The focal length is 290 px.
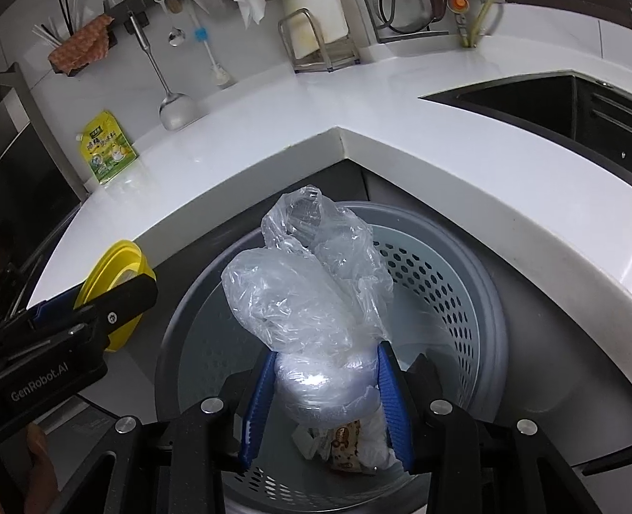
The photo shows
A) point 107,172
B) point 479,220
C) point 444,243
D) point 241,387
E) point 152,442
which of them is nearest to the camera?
point 152,442

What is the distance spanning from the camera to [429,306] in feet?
0.87

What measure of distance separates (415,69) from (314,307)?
0.46m

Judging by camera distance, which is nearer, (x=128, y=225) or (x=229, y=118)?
(x=128, y=225)

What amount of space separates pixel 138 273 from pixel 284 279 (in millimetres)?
94

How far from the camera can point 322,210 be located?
16.3 cm

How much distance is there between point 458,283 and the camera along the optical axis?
196 mm

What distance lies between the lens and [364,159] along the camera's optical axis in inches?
9.64

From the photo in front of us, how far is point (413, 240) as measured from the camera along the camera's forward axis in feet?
0.78

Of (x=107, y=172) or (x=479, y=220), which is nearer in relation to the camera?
(x=479, y=220)

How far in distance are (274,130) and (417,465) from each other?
322 millimetres

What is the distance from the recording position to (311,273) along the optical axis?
12.0 centimetres

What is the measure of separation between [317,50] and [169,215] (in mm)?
576

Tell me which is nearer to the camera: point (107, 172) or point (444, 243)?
point (444, 243)

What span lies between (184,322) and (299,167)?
6.97 inches

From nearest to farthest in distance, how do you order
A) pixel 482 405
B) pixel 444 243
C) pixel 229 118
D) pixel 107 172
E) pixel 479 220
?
pixel 482 405 < pixel 479 220 < pixel 444 243 < pixel 229 118 < pixel 107 172

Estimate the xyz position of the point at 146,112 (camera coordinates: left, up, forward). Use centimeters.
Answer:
(44.6, 39.1, 61.1)

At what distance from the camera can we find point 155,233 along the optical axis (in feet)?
0.78

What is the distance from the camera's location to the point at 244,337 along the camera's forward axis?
31.1 cm

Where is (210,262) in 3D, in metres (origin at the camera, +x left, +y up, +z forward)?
(0.108, -0.004, 0.288)

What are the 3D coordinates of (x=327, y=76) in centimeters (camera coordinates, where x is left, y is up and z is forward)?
(-1.9, 37.1, 51.8)

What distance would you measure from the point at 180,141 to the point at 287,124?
0.32 m

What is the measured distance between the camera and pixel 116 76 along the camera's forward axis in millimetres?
517
